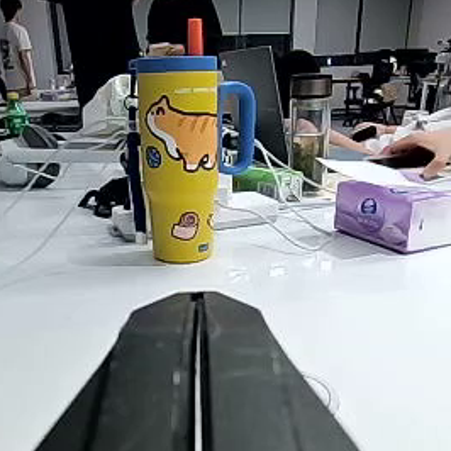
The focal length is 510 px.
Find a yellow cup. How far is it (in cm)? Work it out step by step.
Pixel: (182, 92)
Opposite edges: (192, 57), (205, 258)
Apparent size = sqrt((205 - 192)**2 + (258 - 57)**2) = 201 px
Physical size ~ 20.7 cm
Depth = focal length * physical size / apparent size = 510 * 20.7 / 201 = 52.5 cm
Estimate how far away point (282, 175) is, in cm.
76.3
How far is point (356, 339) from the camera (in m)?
0.387
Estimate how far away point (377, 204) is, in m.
0.586
